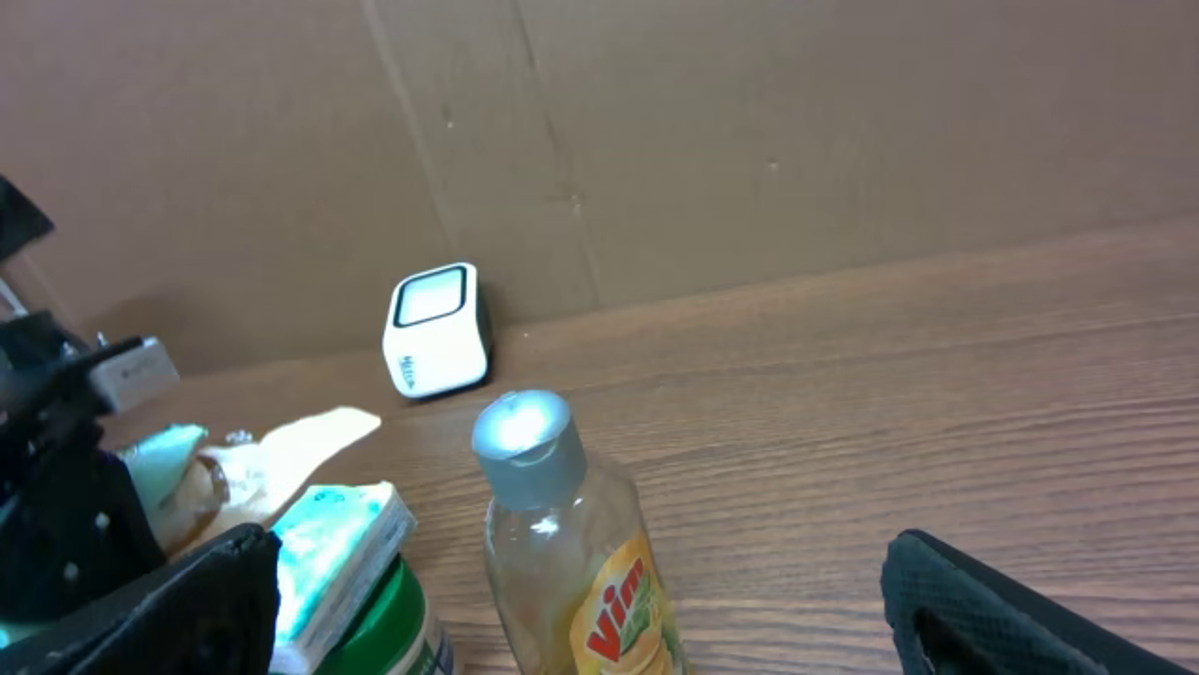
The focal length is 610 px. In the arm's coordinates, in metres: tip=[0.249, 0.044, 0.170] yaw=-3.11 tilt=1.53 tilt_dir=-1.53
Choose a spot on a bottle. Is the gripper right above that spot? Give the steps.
Bottle: pixel (572, 570)
Going straight down, the gripper lands: below the picture
Error right in the picture ≈ -0.025 m
Error up in the picture ≈ 0.064 m
Picture right, in the arm's axes = (cos(yaw), sin(yaw)) = (cos(-3.11), sin(-3.11)) = (-1.000, -0.032)
Picture up, in the arm's axes = (-sin(yaw), cos(yaw)) = (0.032, -1.000)
Move = error right × picture right + error up × picture up = -0.025 × (-1.000, -0.032) + 0.064 × (0.032, -1.000) = (0.027, -0.063) m
Target = tip + move = (0.249, 0.044) + (0.027, -0.063) = (0.276, -0.019) m
Length of the move = √(0.027² + (-0.063)²) = 0.069 m
Lined up (within 0.02 m)? 0.069 ≥ 0.02, so no
